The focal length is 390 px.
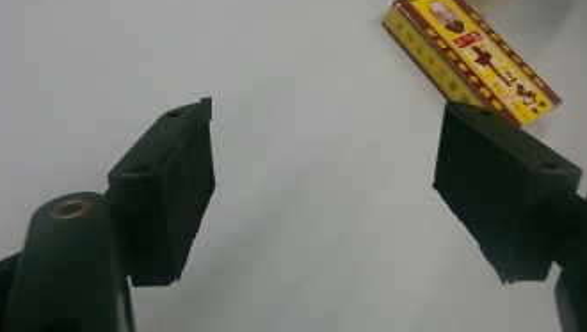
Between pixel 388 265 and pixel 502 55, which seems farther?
pixel 502 55

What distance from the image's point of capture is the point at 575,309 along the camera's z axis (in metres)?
0.065

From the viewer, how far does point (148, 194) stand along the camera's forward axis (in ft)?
0.230

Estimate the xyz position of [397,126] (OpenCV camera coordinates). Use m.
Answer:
(0.066, -0.025, 0.242)

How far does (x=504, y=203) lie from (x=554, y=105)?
21.8 centimetres

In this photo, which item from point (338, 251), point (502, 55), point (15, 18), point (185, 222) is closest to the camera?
point (185, 222)

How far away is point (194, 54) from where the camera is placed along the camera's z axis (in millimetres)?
233

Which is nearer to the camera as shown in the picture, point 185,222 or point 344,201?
point 185,222

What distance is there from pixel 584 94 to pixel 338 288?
265 millimetres

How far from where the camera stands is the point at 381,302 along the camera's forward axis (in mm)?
189

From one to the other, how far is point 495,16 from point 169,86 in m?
0.277

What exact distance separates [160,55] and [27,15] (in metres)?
0.078

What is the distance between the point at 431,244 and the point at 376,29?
0.161m

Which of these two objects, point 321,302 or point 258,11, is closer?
point 321,302

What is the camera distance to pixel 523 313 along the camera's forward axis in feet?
0.664

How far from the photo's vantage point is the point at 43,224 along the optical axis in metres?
0.065

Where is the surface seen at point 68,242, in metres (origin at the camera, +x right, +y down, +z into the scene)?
(-0.035, 0.012, 0.061)

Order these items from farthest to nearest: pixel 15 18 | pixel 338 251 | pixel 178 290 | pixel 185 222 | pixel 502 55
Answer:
pixel 502 55 > pixel 15 18 > pixel 338 251 > pixel 178 290 > pixel 185 222

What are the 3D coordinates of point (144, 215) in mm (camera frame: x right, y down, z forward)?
(-27, 9, 72)

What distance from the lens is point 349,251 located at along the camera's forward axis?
0.197 m

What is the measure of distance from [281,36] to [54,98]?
0.139 meters

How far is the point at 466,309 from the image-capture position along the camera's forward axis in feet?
0.645

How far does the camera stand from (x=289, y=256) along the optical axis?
18.9 centimetres
